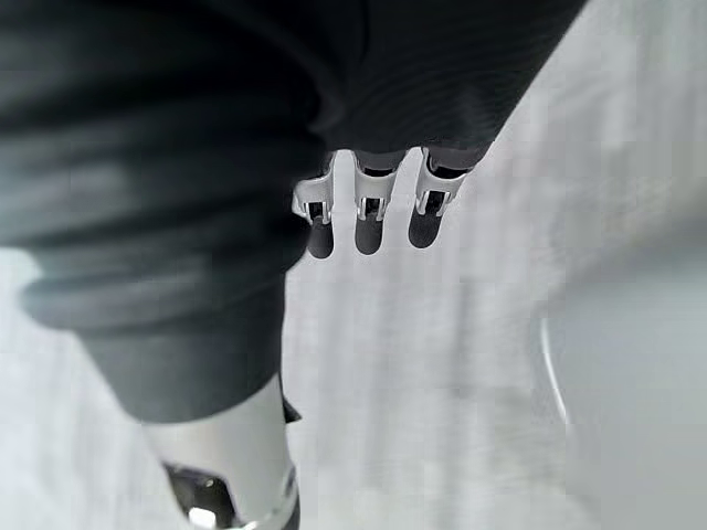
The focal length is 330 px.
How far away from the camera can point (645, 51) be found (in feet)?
1.575

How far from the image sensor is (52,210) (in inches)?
1.58

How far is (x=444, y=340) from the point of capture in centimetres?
60.2

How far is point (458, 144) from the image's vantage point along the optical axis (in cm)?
8.6

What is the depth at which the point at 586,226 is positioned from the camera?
509 millimetres

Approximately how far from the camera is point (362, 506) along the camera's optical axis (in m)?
0.669

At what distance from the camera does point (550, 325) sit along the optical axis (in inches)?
20.64

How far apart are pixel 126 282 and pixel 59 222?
0.011 m

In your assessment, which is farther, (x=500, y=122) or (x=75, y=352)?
(x=75, y=352)

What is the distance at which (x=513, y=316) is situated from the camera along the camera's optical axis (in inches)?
21.69

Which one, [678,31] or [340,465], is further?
[340,465]

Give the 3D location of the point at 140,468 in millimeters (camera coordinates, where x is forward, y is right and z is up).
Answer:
(1073, -652, -614)

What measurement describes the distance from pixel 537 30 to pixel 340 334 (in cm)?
67.6

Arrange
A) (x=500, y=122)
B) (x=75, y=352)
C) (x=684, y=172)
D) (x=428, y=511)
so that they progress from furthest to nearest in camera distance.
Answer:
(x=75, y=352), (x=428, y=511), (x=684, y=172), (x=500, y=122)

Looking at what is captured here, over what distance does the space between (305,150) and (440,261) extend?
0.593 meters

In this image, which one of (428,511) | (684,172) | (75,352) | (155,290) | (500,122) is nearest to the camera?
(155,290)

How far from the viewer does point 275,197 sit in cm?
5.1

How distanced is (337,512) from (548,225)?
0.686m

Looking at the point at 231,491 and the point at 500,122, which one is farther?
the point at 500,122

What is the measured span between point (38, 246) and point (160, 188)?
0.017 m

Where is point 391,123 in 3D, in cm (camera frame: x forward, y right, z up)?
(6.8, 1.0, 3.1)

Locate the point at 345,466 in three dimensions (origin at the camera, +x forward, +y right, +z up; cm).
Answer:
(69.4, 0.3, -39.2)
